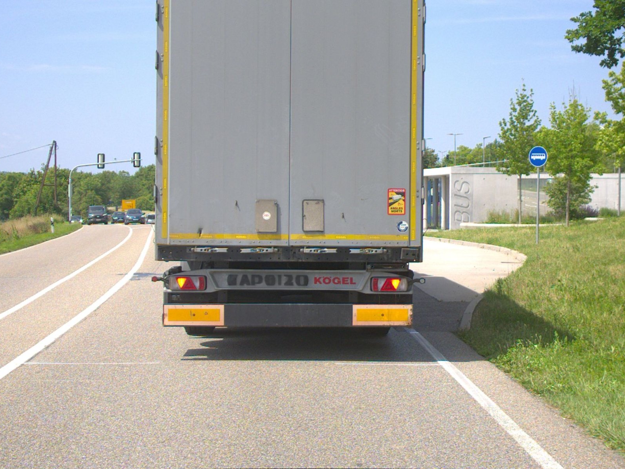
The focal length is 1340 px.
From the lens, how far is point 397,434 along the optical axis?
8.91m

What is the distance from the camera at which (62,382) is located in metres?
11.2

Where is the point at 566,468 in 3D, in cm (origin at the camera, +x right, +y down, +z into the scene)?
(148, 135, 781)

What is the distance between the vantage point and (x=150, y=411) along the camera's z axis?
963 centimetres

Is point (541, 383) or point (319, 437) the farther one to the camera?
point (541, 383)

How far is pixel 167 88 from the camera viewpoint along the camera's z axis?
1191 centimetres

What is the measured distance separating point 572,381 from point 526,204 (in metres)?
53.9

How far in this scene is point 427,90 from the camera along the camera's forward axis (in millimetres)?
12250

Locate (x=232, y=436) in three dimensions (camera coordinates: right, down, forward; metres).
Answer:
(-0.52, 1.30, 8.65)

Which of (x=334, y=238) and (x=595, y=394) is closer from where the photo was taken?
(x=595, y=394)

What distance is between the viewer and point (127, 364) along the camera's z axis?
492 inches

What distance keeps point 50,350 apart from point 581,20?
14289 millimetres

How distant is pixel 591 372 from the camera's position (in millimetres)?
11468

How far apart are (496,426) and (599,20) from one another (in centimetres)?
1663

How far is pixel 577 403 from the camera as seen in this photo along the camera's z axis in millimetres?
10195

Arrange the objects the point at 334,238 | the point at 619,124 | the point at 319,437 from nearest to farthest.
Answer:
the point at 319,437 < the point at 334,238 < the point at 619,124

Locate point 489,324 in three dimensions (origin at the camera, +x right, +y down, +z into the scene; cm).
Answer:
(215, 109, 1629)

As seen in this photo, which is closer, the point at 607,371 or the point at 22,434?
the point at 22,434

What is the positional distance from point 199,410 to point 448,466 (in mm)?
2471

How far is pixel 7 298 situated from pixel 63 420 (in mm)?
12888

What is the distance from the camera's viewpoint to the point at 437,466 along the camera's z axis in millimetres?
7741

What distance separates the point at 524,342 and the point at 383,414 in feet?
14.1

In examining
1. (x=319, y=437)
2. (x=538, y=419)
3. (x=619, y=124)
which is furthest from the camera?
(x=619, y=124)
